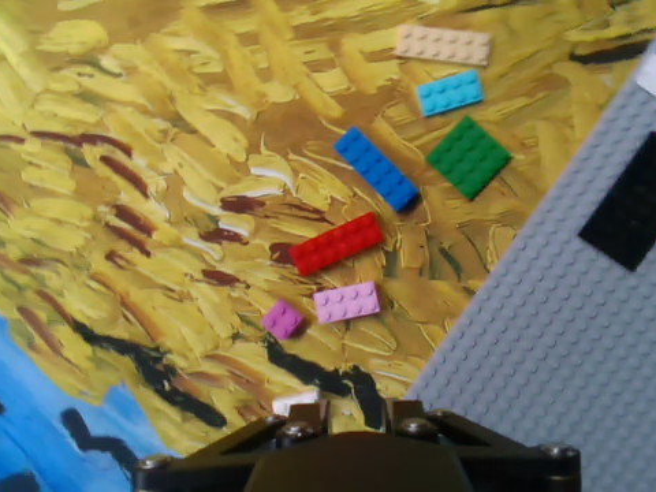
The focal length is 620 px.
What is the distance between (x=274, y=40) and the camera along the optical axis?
1.113 ft

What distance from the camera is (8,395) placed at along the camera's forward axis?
0.347 m

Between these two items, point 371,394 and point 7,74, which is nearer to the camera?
point 371,394

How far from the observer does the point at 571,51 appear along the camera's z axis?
319 millimetres

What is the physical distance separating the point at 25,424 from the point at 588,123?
339mm

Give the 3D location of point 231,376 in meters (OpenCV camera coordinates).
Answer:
(-0.051, 0.069, 0.332)

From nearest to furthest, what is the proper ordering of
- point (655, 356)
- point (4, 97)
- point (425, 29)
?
1. point (655, 356)
2. point (425, 29)
3. point (4, 97)

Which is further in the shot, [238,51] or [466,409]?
[238,51]

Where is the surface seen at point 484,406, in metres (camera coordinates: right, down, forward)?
(0.080, 0.082, 0.312)

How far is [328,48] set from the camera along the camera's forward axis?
33.5cm

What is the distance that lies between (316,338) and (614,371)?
154 millimetres

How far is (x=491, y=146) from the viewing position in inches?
12.55

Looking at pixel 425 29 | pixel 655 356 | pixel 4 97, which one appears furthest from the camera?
pixel 4 97

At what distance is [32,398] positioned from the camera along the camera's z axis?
1.133 feet

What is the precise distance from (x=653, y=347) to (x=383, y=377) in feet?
0.455

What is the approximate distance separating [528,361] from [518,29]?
175 millimetres

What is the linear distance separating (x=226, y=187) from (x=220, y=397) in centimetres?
11.2

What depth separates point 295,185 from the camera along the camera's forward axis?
0.334 metres

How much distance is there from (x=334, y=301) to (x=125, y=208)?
0.414 ft

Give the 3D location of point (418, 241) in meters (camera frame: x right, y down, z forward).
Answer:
(0.048, -0.003, 0.324)

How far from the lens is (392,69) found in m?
0.331

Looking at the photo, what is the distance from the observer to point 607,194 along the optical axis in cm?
31.1

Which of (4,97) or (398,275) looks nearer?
(398,275)
